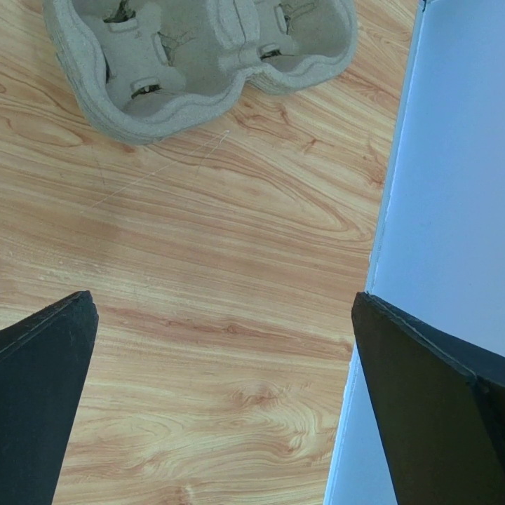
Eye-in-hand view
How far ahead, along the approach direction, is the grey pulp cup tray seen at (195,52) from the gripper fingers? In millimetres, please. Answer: 195 mm
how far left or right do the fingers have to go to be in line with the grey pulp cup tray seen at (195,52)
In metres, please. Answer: 0.020 m left
